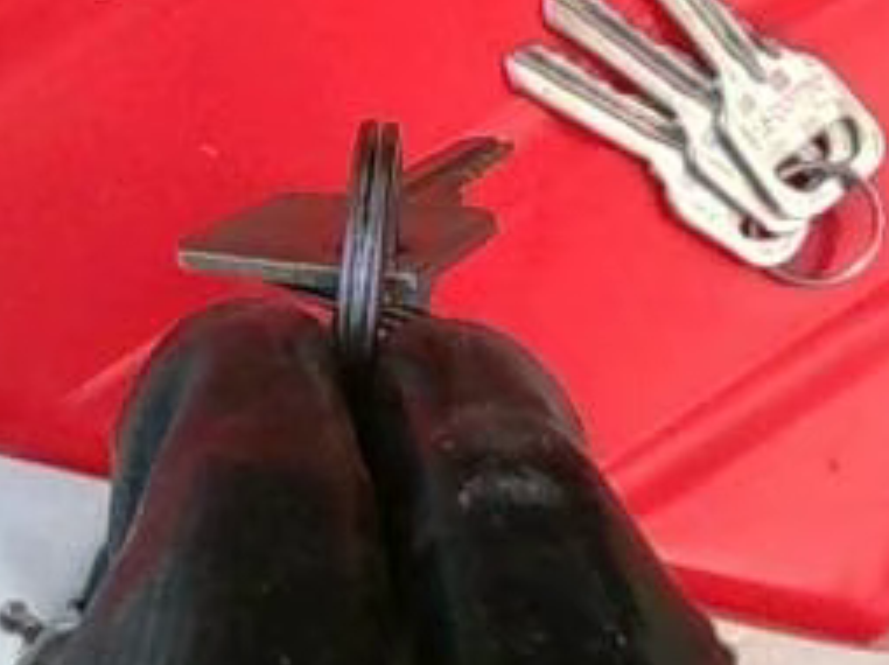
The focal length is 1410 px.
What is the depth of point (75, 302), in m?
0.20
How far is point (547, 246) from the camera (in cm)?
19.5
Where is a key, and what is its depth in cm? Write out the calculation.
Location: (547, 75)
Edges: (524, 49), (789, 262)
Size in pixels = √((789 - 524)² + (262 - 49)²) = 340 px
Real size ≈ 4.7 cm
Distance = focal length × real size / size in pixels = 1410 × 4.7 / 340 = 19.5 cm
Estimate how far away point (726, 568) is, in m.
0.20
